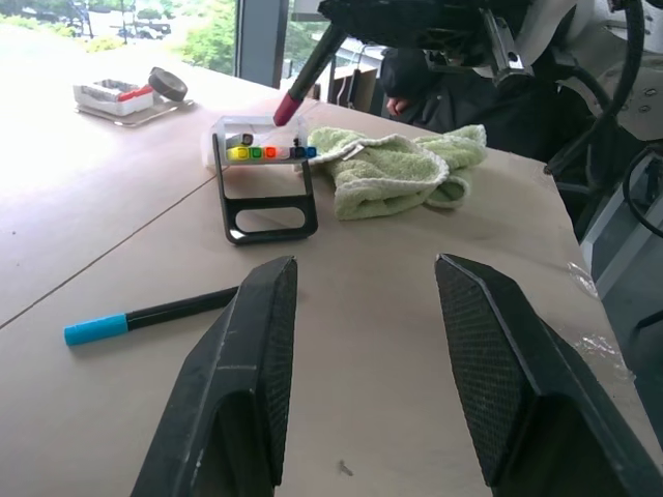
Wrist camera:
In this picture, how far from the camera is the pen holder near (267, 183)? 40.6 centimeters
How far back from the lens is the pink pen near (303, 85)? 24.5 centimeters
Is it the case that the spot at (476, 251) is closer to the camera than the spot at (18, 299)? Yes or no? no
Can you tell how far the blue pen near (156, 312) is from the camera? 24.2 centimeters
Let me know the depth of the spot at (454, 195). 44.3 centimeters
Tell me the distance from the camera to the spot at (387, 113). 105.1 centimeters
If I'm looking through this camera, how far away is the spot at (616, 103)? 22.7 centimeters
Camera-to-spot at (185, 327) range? 24.6 centimeters
